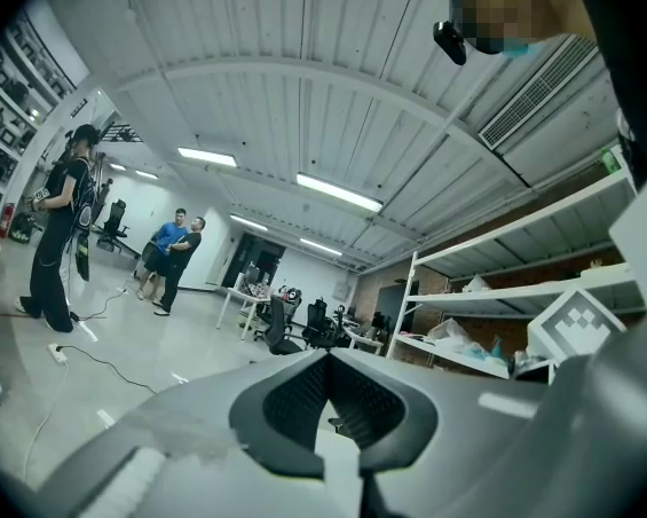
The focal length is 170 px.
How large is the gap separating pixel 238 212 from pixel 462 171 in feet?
15.758

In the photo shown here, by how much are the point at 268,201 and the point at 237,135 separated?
67.65 inches

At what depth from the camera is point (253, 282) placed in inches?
127.09

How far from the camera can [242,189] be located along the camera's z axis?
3531 mm

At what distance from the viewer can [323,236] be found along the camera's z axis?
4.543 metres

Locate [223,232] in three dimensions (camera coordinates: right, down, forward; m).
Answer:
(-2.748, -0.750, 4.353)

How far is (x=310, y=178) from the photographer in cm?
202.3

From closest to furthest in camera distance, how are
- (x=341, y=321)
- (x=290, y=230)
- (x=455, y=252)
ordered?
(x=455, y=252) < (x=341, y=321) < (x=290, y=230)

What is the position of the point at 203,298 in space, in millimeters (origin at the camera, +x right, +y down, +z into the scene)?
(-2987, 980, 3724)

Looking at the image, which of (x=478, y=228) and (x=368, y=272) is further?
(x=368, y=272)

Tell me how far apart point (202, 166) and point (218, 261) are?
2.511 metres

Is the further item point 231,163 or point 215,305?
point 215,305

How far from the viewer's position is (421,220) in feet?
8.430

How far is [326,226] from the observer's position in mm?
3996

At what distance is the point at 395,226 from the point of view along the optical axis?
9.416 ft

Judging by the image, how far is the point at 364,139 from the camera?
5.364 ft

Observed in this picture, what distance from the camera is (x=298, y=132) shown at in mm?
1802

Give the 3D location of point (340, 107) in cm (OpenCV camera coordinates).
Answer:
(17.0, -147.8, 136.3)

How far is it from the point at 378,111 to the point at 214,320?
3808 millimetres

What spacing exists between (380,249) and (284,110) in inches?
135.27

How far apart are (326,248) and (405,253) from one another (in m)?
1.949

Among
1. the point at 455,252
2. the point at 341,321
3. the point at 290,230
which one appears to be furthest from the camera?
the point at 290,230

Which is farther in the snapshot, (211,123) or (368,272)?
(368,272)
